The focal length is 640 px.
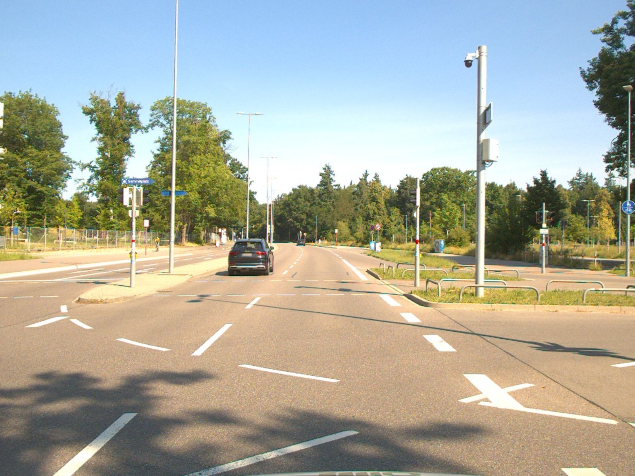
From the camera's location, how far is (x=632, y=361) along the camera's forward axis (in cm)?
807

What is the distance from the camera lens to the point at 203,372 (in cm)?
744

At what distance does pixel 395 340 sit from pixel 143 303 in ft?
26.6

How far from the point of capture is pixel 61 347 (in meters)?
9.22

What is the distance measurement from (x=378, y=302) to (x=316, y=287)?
601cm

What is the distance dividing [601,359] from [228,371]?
4738mm

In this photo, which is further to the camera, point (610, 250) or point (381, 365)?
point (610, 250)

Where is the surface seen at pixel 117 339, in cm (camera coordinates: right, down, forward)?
(-307, 149, 995)

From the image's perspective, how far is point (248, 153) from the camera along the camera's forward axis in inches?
2270

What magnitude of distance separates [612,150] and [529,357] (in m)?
40.4

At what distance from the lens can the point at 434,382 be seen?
6.83 m

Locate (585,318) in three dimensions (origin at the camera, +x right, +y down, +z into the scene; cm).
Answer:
(543, 155, 1281)

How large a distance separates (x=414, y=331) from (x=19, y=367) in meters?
5.86

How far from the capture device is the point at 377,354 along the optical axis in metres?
8.54

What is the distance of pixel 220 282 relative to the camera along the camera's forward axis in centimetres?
2356

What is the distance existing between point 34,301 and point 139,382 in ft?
37.0

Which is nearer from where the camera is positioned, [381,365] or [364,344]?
[381,365]

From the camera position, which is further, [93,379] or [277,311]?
[277,311]

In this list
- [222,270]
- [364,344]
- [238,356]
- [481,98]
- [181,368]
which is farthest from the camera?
[222,270]

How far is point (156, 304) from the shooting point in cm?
1569

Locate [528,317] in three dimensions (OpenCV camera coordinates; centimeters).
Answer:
(423, 152, 1277)

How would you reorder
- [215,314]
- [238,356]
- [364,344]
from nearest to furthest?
[238,356], [364,344], [215,314]

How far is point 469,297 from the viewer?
1516 centimetres
